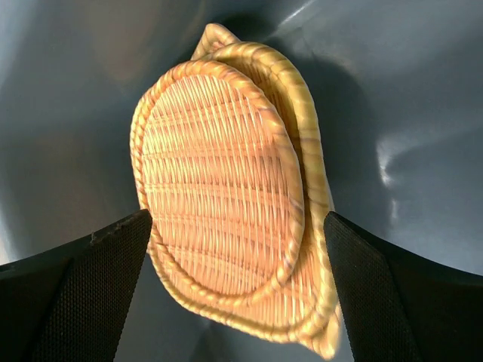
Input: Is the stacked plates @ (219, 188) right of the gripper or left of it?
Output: left
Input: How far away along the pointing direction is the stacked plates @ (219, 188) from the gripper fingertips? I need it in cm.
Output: 5.0
